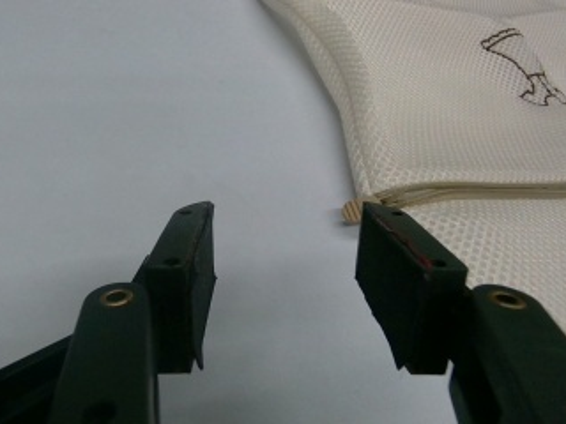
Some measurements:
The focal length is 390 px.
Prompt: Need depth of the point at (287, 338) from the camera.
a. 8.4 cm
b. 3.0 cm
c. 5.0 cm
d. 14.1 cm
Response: d

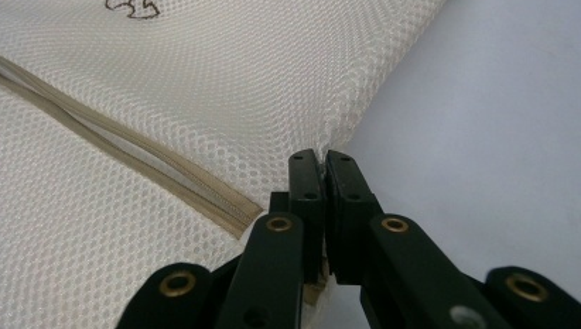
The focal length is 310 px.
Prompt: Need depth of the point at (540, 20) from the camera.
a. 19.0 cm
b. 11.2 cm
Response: a

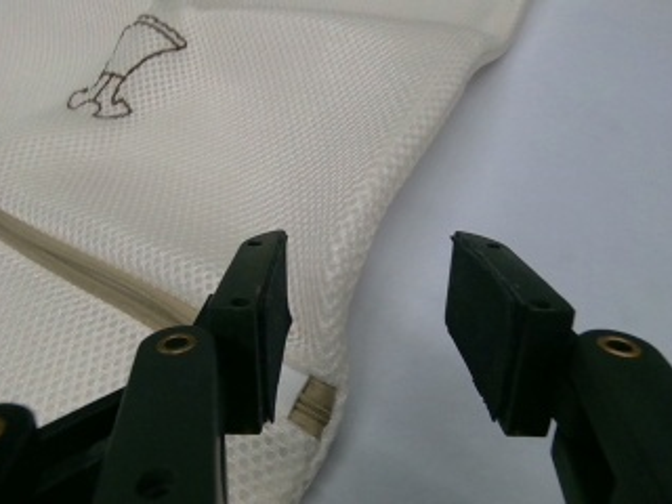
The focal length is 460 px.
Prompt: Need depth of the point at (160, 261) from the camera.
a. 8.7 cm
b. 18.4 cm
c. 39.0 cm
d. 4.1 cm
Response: b

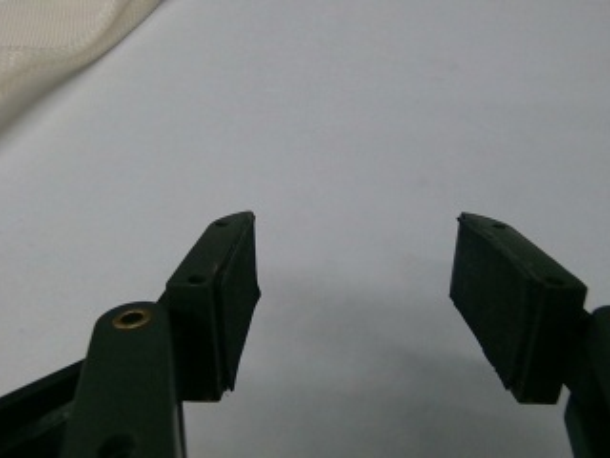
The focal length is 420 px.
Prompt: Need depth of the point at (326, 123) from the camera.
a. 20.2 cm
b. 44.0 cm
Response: a

